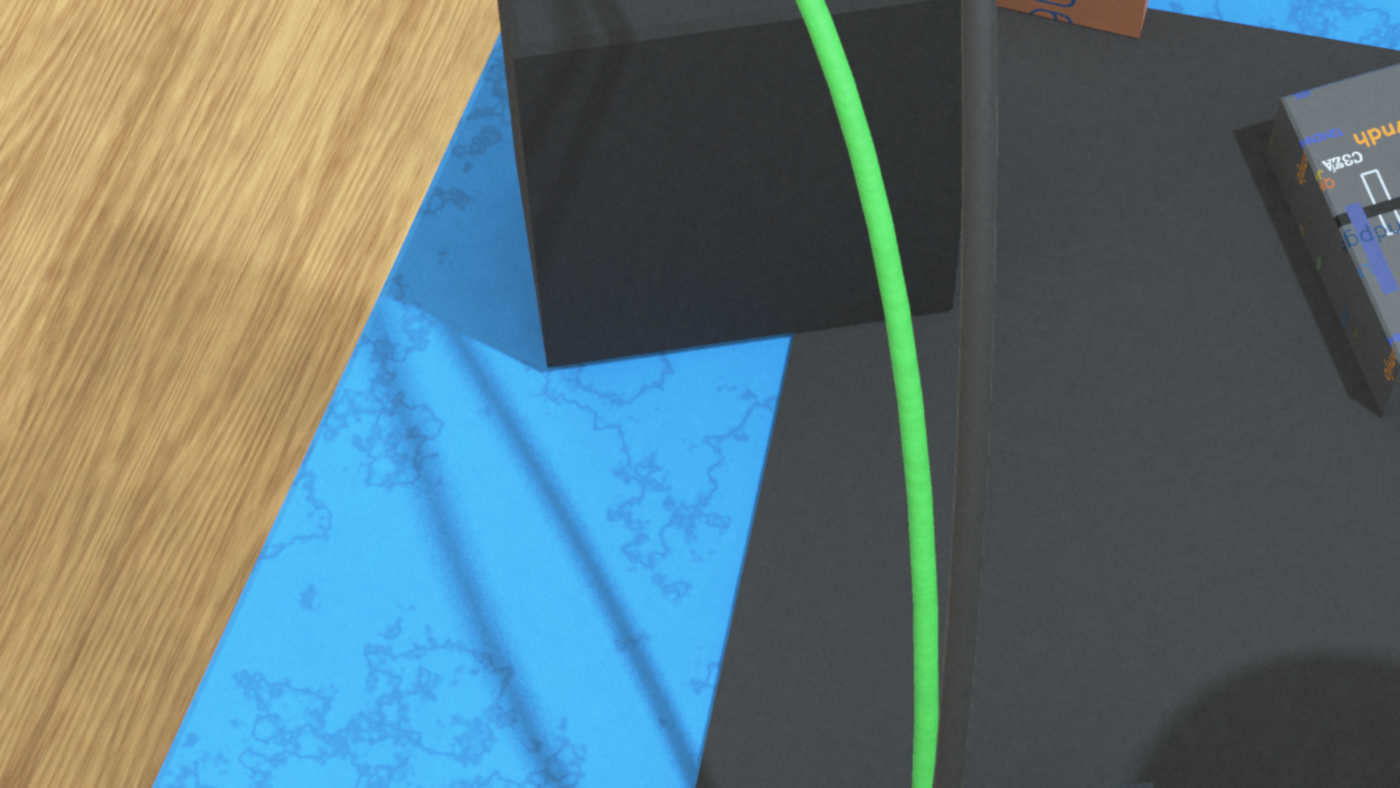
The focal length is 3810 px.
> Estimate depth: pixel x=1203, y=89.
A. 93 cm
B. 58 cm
A.
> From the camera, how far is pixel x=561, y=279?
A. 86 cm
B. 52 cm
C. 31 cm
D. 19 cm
A.
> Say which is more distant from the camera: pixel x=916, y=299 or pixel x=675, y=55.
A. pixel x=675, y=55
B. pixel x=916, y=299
B.
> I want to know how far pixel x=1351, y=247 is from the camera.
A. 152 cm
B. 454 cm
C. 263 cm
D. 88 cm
D.
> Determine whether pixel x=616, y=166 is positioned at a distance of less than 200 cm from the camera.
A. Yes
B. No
A.
